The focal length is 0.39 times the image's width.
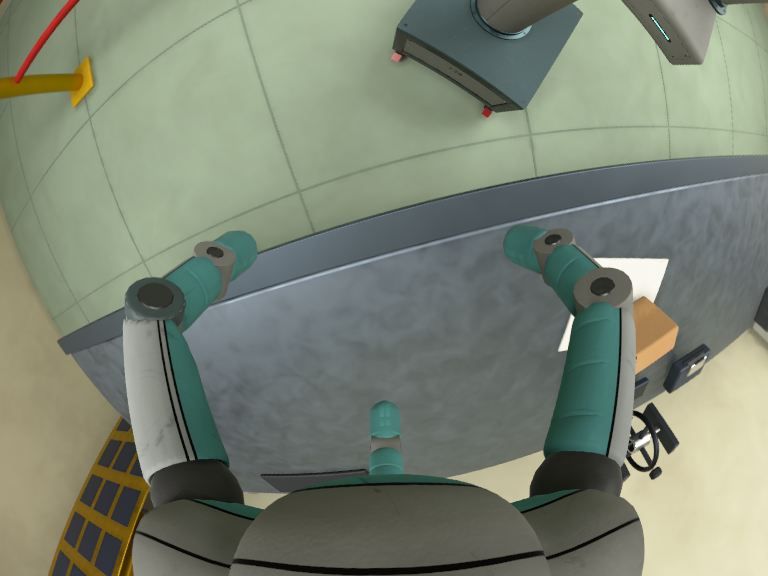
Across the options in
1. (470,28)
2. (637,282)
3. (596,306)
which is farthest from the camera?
(470,28)

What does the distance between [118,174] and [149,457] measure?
5.668ft

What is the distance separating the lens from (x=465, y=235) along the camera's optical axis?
0.43m

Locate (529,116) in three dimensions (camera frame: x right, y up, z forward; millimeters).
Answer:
(605, 713, 990)

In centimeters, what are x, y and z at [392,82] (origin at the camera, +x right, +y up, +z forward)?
(3.2, 77.6, 93.6)

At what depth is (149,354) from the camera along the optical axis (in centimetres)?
6.0

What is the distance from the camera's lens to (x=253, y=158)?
1055 mm

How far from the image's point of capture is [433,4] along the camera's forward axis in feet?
1.88

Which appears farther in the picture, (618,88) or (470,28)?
(618,88)

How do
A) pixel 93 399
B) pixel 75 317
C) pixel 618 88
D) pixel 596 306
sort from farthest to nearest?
pixel 93 399 > pixel 75 317 > pixel 618 88 > pixel 596 306

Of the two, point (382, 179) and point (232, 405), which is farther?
point (382, 179)

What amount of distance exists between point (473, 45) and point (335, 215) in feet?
2.73

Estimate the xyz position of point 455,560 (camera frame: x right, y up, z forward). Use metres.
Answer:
(0.006, -0.024, 0.018)

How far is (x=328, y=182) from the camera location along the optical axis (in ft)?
3.68

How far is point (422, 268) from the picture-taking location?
0.46 meters

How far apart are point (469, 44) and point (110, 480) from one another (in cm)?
253.7

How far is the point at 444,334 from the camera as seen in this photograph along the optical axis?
525 mm

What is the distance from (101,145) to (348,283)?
64.85 inches

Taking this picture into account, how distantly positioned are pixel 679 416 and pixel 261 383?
2.17 meters

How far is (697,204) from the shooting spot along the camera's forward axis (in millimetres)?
390

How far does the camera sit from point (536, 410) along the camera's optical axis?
0.67 metres

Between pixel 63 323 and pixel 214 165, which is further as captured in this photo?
pixel 63 323

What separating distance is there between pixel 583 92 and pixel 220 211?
1.72 metres
